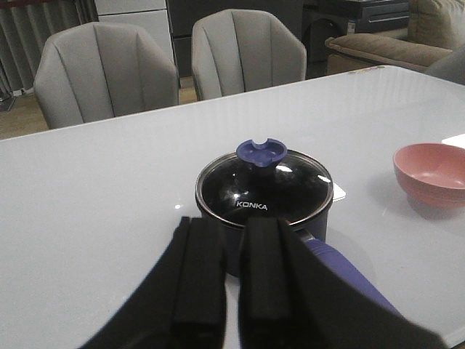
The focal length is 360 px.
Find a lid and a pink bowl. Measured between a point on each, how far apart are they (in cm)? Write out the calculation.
Lid: pixel (265, 179), depth ~ 43.1 cm
Pink bowl: pixel (430, 169), depth ~ 55.9 cm
Offset in the image plane ~ 26.8 cm
Depth offset = 55.9 - 43.1 = 12.8 cm
Straight-line distance = sqrt(offset in the image plane**2 + depth offset**2) = sqrt(26.8**2 + 12.8**2) = 29.7 cm
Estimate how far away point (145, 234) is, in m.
0.518
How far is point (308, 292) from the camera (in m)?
0.076
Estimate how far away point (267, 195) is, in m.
0.413
